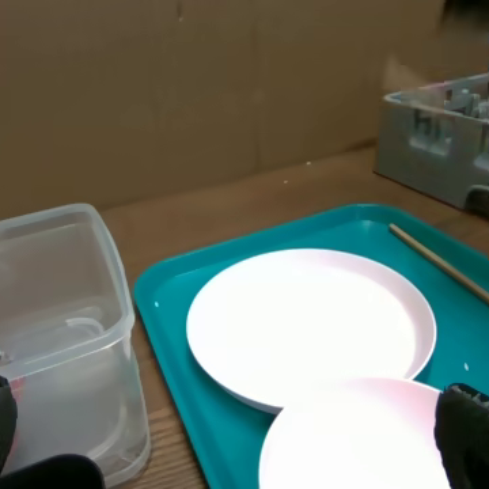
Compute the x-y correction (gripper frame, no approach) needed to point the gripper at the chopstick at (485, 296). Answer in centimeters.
21.4 cm right; 12.5 cm down

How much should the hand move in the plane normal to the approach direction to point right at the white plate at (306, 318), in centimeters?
6.4 cm right; 14.0 cm down

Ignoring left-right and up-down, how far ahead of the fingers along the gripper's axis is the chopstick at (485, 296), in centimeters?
23.8 cm

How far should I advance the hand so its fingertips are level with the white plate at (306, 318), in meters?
0.228 m

